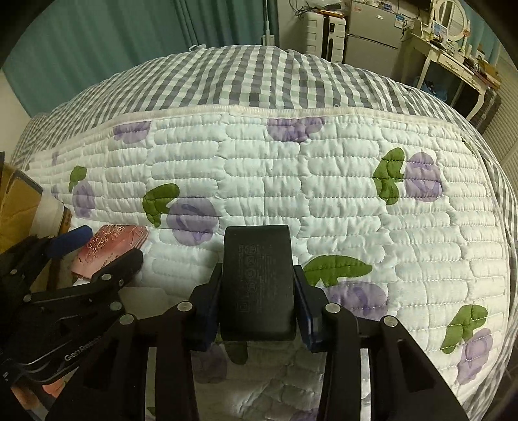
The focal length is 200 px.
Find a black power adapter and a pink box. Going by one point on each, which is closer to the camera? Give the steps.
Black power adapter: at (257, 285), depth: about 9.7 cm
Pink box: at (110, 246), depth: about 13.8 cm
Depths: 9.7 < 13.8
Answer: black power adapter
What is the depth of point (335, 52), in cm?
97.1
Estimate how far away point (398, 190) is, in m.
0.124
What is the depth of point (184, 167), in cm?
14.5
